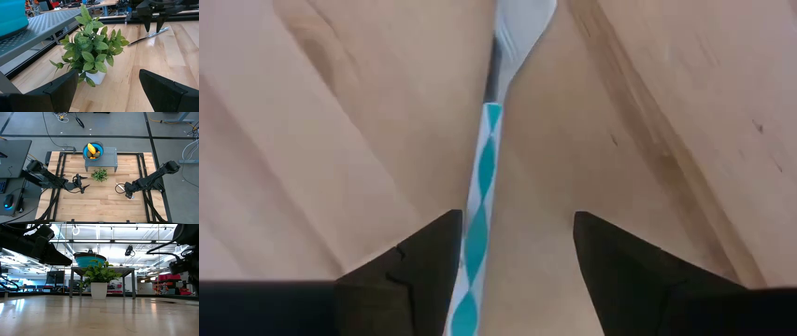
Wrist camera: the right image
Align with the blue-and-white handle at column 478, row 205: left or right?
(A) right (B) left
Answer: B
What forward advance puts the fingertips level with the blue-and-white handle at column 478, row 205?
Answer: 0.007 m
